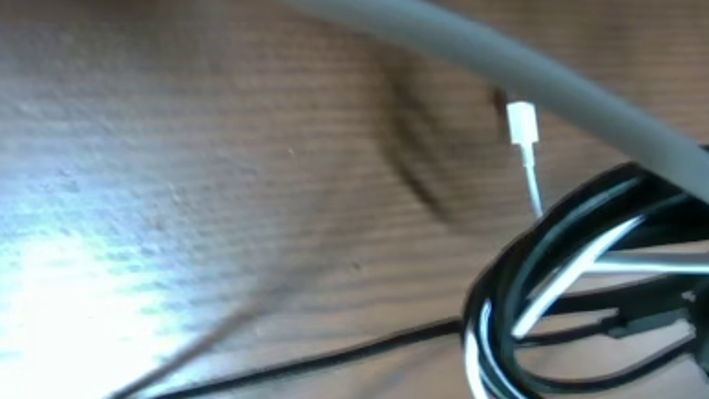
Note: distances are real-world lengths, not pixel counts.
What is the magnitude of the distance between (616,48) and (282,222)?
0.147m

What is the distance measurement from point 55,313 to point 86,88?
0.063 meters

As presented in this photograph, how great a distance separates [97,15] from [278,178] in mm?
65

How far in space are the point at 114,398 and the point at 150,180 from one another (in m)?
0.071

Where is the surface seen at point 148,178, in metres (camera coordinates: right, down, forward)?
(-0.057, -0.006, 0.167)

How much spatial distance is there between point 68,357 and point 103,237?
3.9cm

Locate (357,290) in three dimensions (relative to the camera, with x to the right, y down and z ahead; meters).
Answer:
(0.001, 0.033, 0.212)

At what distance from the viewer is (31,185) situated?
154 millimetres

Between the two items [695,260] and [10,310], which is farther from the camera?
[10,310]

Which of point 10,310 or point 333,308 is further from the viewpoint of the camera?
point 333,308

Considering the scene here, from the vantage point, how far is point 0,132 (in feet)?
0.484

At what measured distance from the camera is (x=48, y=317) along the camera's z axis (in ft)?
0.547

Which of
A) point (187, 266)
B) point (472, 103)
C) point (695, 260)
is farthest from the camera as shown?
point (472, 103)

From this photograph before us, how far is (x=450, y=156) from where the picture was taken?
0.211m

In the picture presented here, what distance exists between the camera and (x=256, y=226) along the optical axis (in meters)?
0.186

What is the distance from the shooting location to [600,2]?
0.718 ft

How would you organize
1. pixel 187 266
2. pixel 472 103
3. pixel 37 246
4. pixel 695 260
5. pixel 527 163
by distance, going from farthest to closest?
pixel 527 163
pixel 472 103
pixel 187 266
pixel 37 246
pixel 695 260

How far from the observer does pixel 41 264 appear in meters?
0.161

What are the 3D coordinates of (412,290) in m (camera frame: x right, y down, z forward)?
(0.022, 0.034, 0.224)

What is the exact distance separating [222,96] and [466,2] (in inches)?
3.34

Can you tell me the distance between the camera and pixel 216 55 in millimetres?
165

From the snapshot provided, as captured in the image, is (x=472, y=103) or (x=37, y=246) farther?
(x=472, y=103)

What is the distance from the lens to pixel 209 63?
0.164 meters
